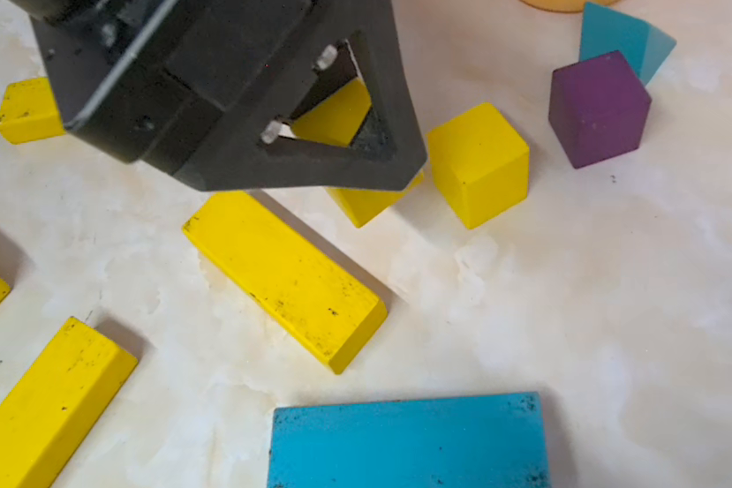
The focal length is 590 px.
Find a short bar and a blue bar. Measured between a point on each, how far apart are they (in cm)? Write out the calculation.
Short bar: at (287, 276), depth: about 23.1 cm
Blue bar: at (404, 447), depth: about 19.2 cm
Offset across the image: about 6.6 cm
Depth offset = 23.1 - 19.2 = 3.9 cm
Straight-line distance = sqrt(offset across the image^2 + depth offset^2) = sqrt(6.6^2 + 3.9^2) = 7.7 cm
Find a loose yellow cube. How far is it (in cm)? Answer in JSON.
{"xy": [478, 162], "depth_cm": 22.6}
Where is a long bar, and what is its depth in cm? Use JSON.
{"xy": [12, 461], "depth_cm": 21.0}
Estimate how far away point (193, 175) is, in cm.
13.2
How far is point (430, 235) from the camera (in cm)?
24.9
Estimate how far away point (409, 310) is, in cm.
23.3
